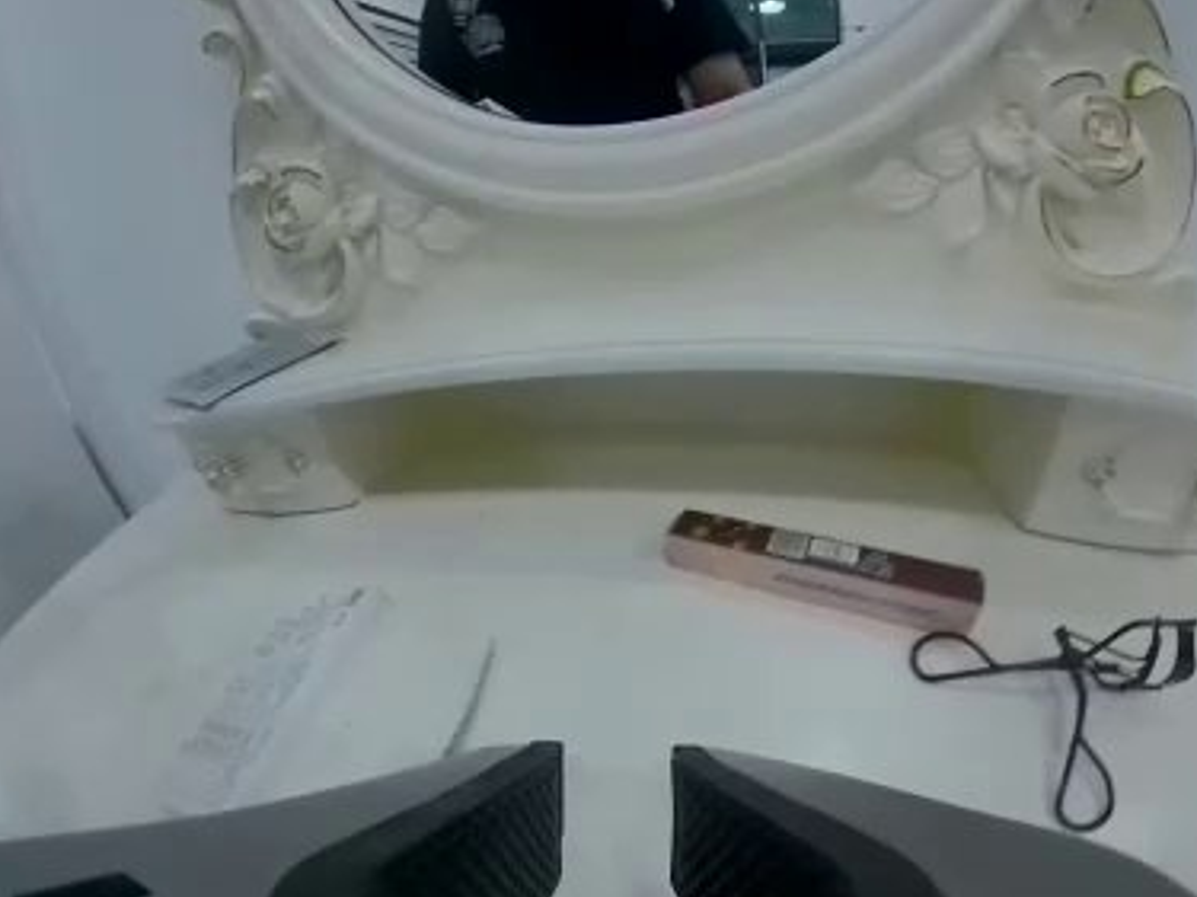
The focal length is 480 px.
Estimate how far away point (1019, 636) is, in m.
0.154
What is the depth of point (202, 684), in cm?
17.7
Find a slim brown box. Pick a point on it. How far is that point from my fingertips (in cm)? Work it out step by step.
Where the fingertips would meet: pixel (598, 732), depth ≈ 10.7 cm
Slim brown box: pixel (825, 563), depth ≈ 17.7 cm
Forward = object depth - fingertip depth = 17.7 - 10.7 = 7.0 cm
Right of the fingertips ≈ 8.3 cm
Down from the fingertips ≈ -3.1 cm
Total distance = √(forward² + right² + down²) = √(7.0² + 8.3² + (-3.1)²) = 11.3 cm
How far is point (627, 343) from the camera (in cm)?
19.3
